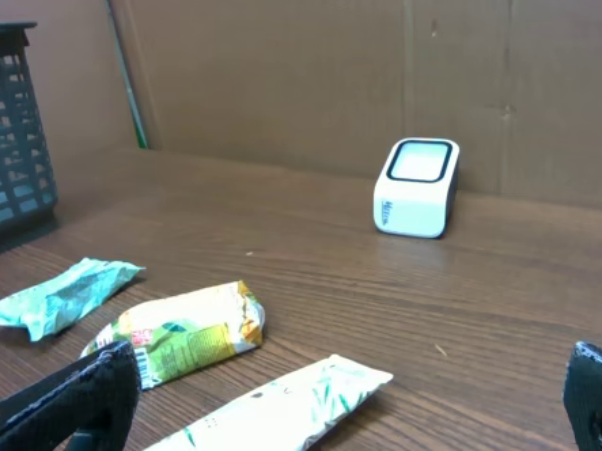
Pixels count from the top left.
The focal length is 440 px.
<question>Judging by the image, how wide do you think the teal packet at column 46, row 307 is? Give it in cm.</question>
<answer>approximately 5.1 centimeters</answer>
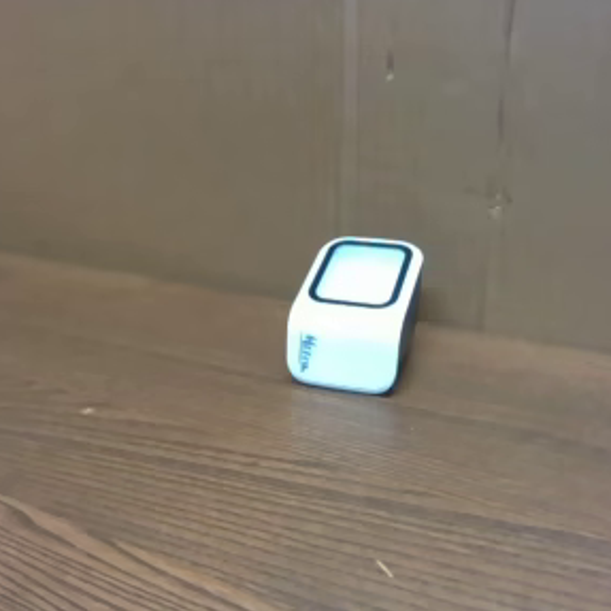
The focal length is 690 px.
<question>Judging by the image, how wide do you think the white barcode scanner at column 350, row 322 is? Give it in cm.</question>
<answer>approximately 9.4 centimeters</answer>
